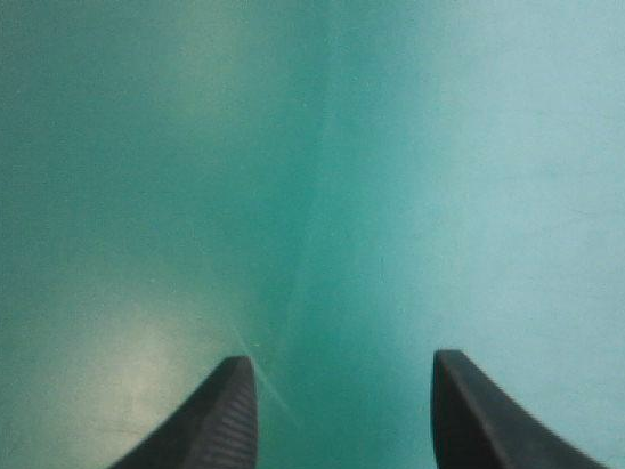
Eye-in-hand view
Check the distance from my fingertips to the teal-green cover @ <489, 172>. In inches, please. 6.5 in
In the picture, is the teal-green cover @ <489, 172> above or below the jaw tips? above
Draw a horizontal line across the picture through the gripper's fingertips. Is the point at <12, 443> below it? yes
